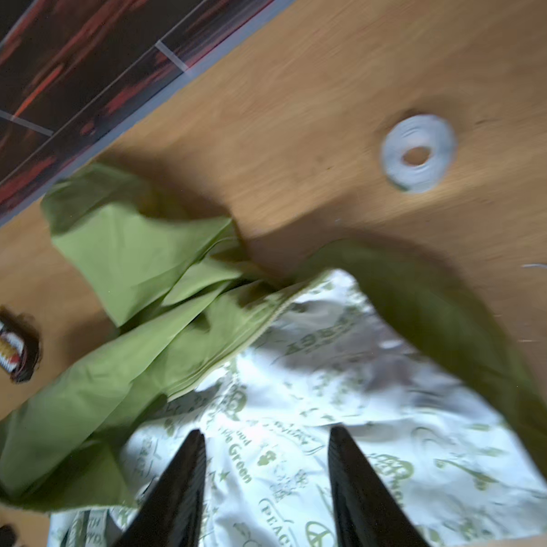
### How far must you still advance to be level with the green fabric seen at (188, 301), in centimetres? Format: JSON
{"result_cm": 21}

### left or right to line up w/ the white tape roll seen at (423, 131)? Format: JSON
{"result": "right"}

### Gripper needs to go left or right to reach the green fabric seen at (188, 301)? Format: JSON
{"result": "left"}

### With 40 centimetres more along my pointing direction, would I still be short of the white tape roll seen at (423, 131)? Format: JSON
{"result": false}

